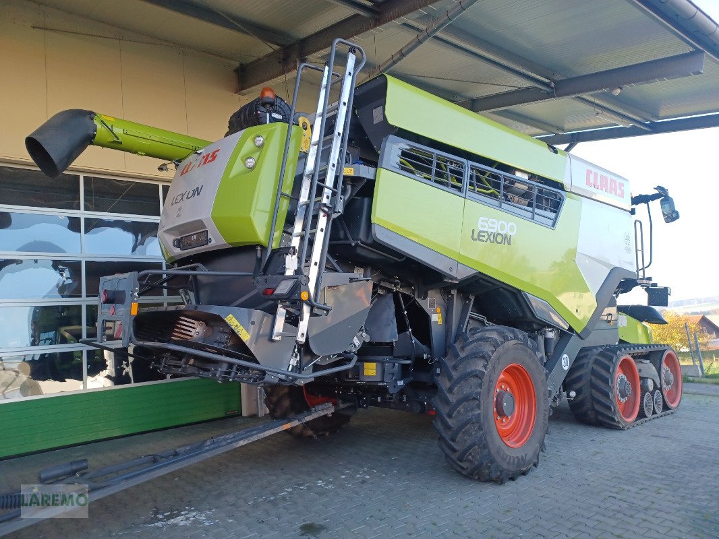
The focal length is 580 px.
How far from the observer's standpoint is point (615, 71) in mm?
8055

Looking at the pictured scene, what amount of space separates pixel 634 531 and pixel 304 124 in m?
3.60

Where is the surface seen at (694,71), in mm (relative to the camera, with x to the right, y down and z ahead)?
(4287, -2534, 7445)

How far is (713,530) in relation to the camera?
3754mm

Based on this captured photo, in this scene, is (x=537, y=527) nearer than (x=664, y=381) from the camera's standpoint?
Yes

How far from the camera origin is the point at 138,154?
5688mm

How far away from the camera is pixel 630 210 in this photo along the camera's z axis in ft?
23.3

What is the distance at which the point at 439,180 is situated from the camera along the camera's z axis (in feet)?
15.8

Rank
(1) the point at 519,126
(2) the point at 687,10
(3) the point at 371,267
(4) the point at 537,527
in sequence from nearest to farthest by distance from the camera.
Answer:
(4) the point at 537,527 < (3) the point at 371,267 < (2) the point at 687,10 < (1) the point at 519,126

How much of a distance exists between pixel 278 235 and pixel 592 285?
375cm

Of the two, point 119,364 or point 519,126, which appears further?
point 519,126

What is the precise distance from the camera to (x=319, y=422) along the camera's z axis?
245 inches

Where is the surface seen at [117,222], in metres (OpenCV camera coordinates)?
(-3.01, -0.58, 7.21)

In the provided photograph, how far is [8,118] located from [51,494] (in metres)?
4.46

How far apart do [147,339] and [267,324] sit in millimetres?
1497

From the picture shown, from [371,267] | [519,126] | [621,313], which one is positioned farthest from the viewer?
[519,126]

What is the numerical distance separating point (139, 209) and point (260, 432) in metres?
4.06

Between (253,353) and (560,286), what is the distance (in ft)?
11.1

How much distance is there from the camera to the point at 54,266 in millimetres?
6699

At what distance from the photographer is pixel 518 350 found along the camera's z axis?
509 cm

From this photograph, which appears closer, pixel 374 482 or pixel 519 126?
pixel 374 482

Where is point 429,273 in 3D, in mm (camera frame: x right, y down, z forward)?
(599, 32, 4988)

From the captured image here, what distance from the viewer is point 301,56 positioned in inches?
295
